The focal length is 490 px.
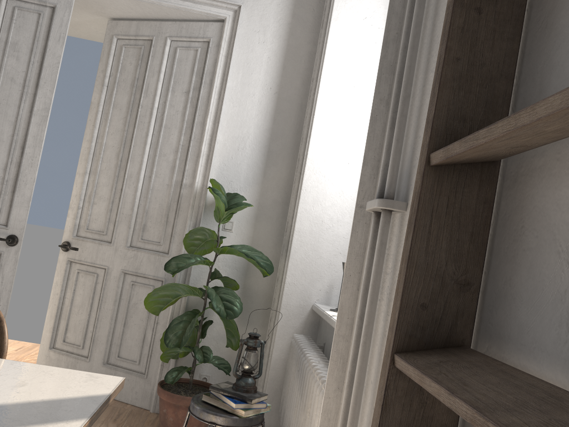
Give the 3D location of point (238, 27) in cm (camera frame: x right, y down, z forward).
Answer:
(-33, -136, 353)

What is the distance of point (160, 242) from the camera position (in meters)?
3.53

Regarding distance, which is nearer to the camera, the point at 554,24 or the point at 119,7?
the point at 554,24

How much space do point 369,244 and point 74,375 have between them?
3.01 feet

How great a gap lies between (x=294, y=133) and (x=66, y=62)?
41777 mm

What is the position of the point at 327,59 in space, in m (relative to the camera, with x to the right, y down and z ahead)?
(0.28, -1.05, 3.25)

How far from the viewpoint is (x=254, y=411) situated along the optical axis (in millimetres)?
2090

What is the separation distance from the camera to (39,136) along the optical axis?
135 inches

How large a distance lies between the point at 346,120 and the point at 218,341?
1746mm

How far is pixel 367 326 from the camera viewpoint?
3.31 feet

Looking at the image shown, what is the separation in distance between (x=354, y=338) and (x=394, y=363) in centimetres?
46

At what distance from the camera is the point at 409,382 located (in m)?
0.62

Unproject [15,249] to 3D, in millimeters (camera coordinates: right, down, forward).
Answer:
(-1839, 220, 3373)

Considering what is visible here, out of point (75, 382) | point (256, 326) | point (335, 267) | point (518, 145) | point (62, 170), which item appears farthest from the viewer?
point (62, 170)

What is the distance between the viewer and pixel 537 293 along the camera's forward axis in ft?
1.73

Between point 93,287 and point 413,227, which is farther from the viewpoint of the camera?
point 93,287

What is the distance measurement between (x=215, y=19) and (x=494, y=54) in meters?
3.32

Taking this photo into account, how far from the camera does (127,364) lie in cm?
350

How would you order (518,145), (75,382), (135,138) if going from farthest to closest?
(135,138), (75,382), (518,145)

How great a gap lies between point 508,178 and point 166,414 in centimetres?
274

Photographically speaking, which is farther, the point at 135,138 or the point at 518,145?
the point at 135,138

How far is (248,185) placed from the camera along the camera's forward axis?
352cm

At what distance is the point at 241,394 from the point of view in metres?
2.10
